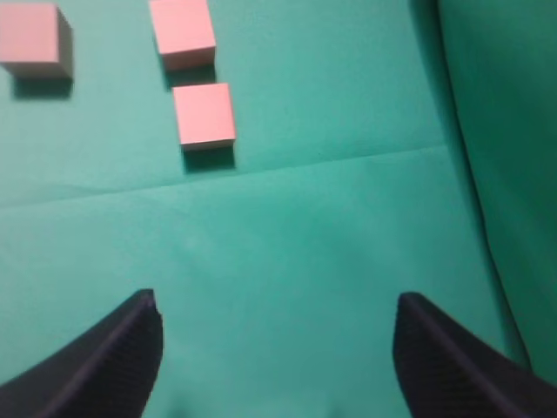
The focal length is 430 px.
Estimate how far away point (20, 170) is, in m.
0.232
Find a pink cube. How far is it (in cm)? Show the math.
Location: (183, 23)
Edges: (156, 36), (211, 26)
Span in pixels = √((211 - 156)² + (36 - 26)²) = 56 px
Real span ≈ 2.9 cm
Distance = focal length × real span / span in pixels = 430 × 2.9 / 56 = 22.3 cm
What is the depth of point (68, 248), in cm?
23.4
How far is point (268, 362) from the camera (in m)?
0.251
